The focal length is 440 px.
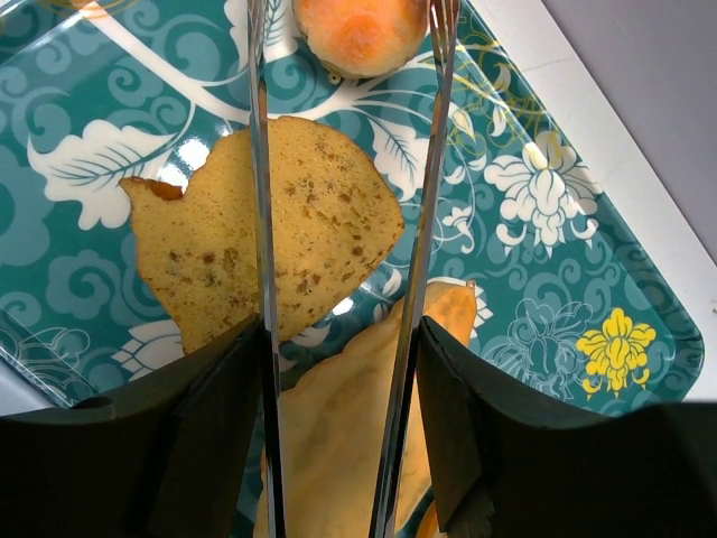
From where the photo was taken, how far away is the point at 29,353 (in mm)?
177

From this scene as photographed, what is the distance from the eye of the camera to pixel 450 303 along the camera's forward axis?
0.652 feet

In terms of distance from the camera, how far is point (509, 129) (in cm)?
24.6

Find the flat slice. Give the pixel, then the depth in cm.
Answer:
(279,223), 18.5 cm

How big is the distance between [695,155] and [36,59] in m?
0.361

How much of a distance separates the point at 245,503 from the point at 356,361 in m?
0.095

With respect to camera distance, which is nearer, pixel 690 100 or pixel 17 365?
pixel 17 365

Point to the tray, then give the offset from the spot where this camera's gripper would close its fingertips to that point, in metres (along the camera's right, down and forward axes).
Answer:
(528,281), offset (0.104, -0.013, 0.102)

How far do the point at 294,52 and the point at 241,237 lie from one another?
0.320 ft

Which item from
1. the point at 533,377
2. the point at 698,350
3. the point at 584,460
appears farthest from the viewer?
the point at 698,350

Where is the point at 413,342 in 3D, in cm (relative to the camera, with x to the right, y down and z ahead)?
(1.9, 2.3, 15.3)

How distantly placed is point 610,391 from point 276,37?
0.277m

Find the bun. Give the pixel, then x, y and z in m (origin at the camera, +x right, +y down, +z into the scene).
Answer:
(361, 30), at (0.001, -0.104, 0.185)

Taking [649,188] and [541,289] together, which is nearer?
[541,289]

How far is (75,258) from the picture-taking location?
185mm

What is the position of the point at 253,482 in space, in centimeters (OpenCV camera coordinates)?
(-5.0, 9.9, 20.8)

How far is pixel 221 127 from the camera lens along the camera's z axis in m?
0.201

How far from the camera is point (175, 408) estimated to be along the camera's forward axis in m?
0.076

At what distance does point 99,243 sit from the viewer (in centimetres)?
18.8

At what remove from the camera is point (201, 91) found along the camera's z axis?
19.8 centimetres
